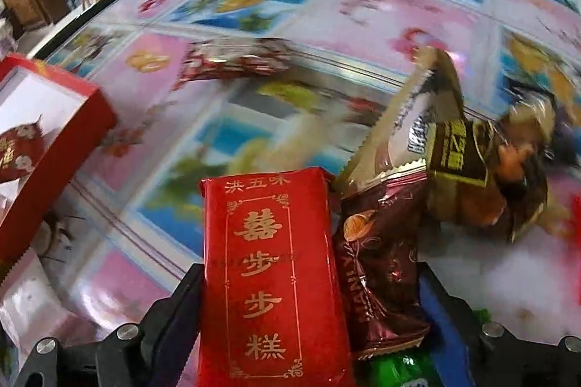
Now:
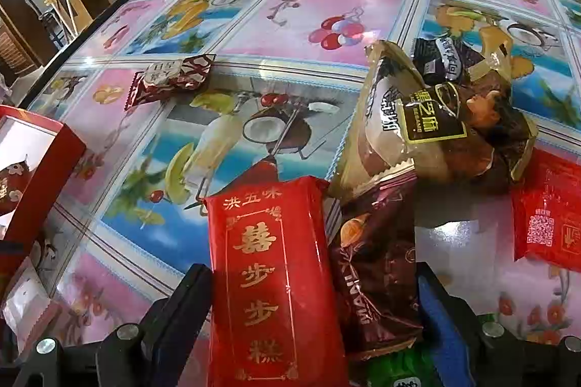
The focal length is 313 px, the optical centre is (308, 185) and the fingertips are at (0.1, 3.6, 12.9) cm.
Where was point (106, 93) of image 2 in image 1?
[146, 59]
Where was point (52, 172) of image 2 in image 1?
[75, 142]
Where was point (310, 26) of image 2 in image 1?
[392, 32]
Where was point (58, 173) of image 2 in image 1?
[81, 145]
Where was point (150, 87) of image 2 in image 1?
[215, 63]
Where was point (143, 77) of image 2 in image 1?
[205, 49]
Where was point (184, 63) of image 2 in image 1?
[254, 43]
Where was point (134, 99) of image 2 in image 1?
[191, 72]
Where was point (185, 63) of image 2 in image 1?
[256, 43]
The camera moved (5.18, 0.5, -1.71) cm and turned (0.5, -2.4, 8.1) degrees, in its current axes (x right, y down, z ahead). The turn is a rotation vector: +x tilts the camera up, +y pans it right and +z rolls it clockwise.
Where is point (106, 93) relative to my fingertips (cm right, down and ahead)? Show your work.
In image 1: (146, 59)
Lens distortion: too large to triangulate
Estimated depth ≈ 23.9 cm
Right of the camera ≈ -18.8 cm
Down from the camera ≈ -8.7 cm
From the fingertips = (right, down, depth) - fingertips = (-18.8, -8.7, 23.9) - (0.1, 3.6, 12.9) = (-18.9, -12.3, 11.0) cm
Is that point where the fingertips would close? no
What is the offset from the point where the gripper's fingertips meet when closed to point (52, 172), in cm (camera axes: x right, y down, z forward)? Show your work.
In image 1: (75, 142)
Lens distortion: too large to triangulate
Estimated depth ≈ 17.6 cm
Right of the camera ≈ -19.1 cm
Down from the camera ≈ -1.0 cm
From the fingertips = (right, down, depth) - fingertips = (-19.1, -1.0, 17.6) - (0.1, 3.6, 12.9) = (-19.2, -4.6, 4.7) cm
Is that point where the fingertips would close? no
